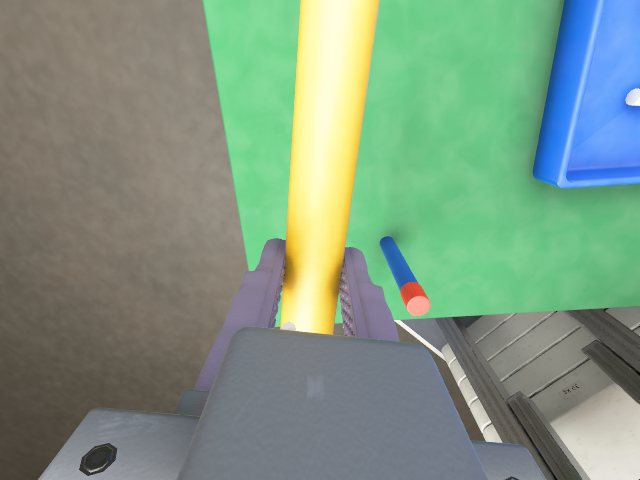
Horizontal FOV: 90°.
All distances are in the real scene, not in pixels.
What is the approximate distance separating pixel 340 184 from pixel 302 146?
0.021m

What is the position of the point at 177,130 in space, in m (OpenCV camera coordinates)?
(-0.485, -0.373, 1.088)

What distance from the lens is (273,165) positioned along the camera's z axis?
42.4 cm

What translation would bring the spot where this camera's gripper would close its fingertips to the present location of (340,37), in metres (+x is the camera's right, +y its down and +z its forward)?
(0.010, -0.077, -0.061)

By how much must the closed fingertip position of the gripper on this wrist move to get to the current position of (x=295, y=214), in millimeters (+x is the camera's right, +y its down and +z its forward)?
(-7, -20, -33)

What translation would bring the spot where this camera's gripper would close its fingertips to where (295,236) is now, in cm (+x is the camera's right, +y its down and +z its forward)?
(-0.7, -1.1, -3.1)

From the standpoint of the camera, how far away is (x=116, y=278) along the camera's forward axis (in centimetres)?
130.7

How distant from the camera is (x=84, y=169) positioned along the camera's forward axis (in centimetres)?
113.8

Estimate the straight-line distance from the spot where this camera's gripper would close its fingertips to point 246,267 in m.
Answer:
1.163

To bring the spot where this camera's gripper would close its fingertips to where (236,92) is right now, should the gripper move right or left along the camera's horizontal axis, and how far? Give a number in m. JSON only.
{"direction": "left", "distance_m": 0.098}

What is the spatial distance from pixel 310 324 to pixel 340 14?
0.405 feet

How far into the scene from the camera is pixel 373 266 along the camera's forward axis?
0.482 m

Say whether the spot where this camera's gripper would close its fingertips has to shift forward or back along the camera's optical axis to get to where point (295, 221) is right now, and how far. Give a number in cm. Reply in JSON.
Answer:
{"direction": "back", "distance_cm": 3.3}

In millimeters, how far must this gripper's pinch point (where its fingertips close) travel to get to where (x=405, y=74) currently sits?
317

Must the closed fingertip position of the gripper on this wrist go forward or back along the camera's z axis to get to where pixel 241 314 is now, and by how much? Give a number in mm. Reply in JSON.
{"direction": "back", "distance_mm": 66}

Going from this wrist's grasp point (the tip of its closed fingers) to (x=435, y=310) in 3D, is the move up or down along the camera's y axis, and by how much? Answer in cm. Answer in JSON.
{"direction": "down", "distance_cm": 10.4}

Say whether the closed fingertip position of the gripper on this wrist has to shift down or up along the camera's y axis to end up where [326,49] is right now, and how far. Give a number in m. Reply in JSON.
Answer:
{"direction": "up", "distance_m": 0.074}

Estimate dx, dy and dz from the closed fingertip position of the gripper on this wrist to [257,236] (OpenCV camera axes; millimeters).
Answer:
(-87, -14, 294)

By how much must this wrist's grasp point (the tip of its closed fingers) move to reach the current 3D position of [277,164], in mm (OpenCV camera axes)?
(-53, -109, 255)

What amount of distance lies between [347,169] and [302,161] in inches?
0.71
